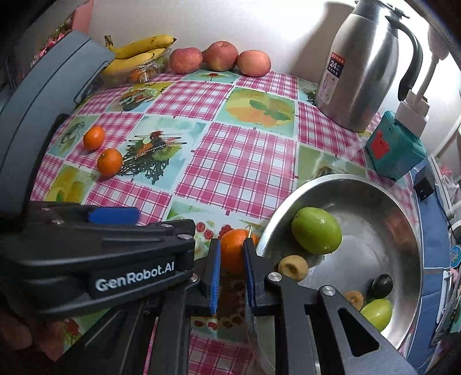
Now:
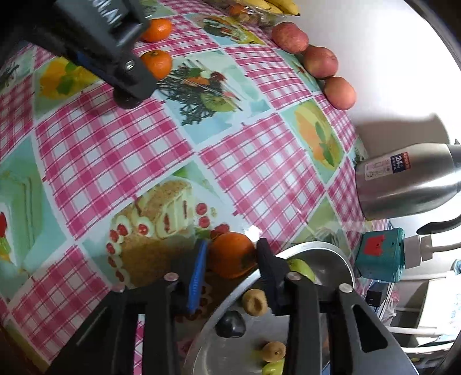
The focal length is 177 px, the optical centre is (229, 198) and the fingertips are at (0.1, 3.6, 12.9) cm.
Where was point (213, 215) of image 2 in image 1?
[211, 225]
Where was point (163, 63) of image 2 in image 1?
[113, 156]
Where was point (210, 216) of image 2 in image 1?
[210, 227]
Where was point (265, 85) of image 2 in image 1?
[191, 111]
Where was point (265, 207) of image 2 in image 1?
[249, 192]
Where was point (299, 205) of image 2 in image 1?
[279, 170]
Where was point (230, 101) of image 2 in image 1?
[174, 143]
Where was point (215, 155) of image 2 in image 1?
[187, 186]
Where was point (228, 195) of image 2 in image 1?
[213, 205]
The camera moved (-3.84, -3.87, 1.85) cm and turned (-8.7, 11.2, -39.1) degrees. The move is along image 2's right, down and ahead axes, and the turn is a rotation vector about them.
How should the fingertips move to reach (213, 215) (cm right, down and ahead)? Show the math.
In image 1: (211, 225)
Lens distortion: small
Without the rotation = (211, 225) rotated by (8.7, -11.2, 39.1) degrees = (173, 171)
Disparity in y = 171 - 215 = -44 px
Pixels from centre = 171 - 198 = -27 px
Depth = (focal length · move down - pixels from centre · move ahead) / disparity = (177 · (-3.87) - (-27) · 1.85) / (-44) = (-684.99 - (-49.95)) / (-44) = -635.04 / (-44) = 14.4 cm
Right of the camera = (x - centre x) · depth / focal length = (213 - 229) · 14.4 / 177 = -1.3 cm
Down from the camera = (y - centre y) · depth / focal length = (215 - 198) · 14.4 / 177 = 1.4 cm
From the fingertips = (right, down, depth) - fingertips = (-1.3, 1.4, 14.4) - (0.1, 3.6, 12.9) = (-1.4, -2.2, 1.5) cm
Is that point where the fingertips would close? no
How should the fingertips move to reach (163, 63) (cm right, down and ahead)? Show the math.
In image 1: (113, 156)
Lens distortion: significant, but it mostly cancels in the depth
Without the rotation = (113, 156) rotated by (8.7, -11.2, 39.1) degrees = (124, 25)
Disparity in x = 124 - 163 = -39 px
Pixels from centre = 124 - 229 = -105 px
Depth = (focal length · move right - pixels from centre · move ahead) / disparity = (177 · (-3.84) - (-105) · 1.85) / (-39) = (-679.68 - (-194.25)) / (-39) = -485.43 / (-39) = 12.4 cm
Right of the camera ≈ -6.3 cm
Down from the camera ≈ -13.0 cm
From the fingertips = (right, down, depth) - fingertips = (-6.3, -13.0, 12.4) - (0.1, 3.6, 12.9) = (-6.4, -16.6, -0.5) cm
Is that point where the fingertips would close? no
